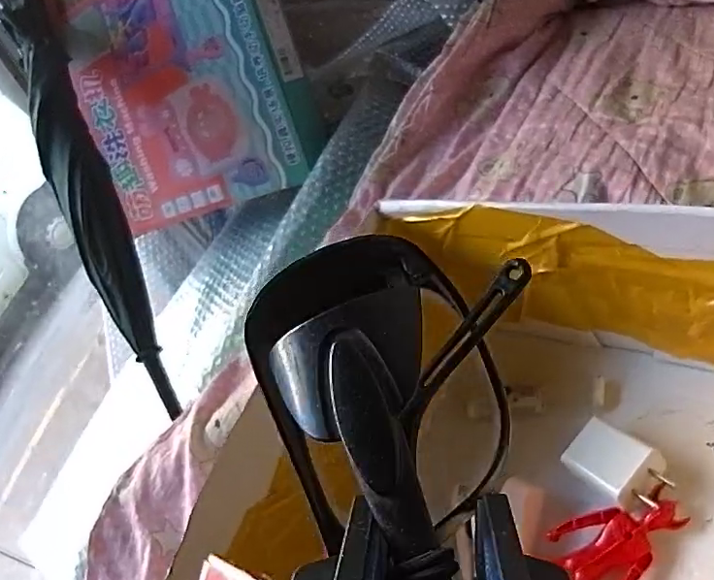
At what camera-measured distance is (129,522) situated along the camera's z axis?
0.45 meters

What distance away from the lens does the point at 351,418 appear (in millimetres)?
113

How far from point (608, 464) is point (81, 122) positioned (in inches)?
24.40

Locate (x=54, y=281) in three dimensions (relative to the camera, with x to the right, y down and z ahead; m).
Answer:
(-2.253, -0.113, 4.054)

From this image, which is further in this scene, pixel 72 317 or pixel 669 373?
pixel 72 317

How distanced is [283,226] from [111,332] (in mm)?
380

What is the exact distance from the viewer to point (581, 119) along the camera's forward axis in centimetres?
42.7

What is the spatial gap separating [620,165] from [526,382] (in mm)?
168

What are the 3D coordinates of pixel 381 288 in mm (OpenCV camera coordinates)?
(5, 0, 131)

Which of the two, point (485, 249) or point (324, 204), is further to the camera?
point (324, 204)

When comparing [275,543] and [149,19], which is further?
[149,19]

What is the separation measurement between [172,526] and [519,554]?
40.9 centimetres

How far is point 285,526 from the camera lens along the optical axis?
0.30 metres

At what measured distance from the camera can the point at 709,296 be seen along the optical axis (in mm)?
224

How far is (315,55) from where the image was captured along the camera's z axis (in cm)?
63.0

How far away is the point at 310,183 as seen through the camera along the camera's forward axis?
58.9 centimetres

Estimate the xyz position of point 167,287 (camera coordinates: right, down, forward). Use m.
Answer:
(-0.264, -0.007, 0.803)

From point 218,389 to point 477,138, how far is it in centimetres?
31.1

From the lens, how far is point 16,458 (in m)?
3.25

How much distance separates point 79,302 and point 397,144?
12.695 feet

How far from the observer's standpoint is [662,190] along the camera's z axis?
0.35m

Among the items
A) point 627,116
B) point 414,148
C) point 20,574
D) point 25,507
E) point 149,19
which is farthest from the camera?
point 25,507

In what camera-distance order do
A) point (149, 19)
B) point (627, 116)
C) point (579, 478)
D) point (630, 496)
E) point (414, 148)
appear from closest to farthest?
point (630, 496), point (579, 478), point (627, 116), point (414, 148), point (149, 19)
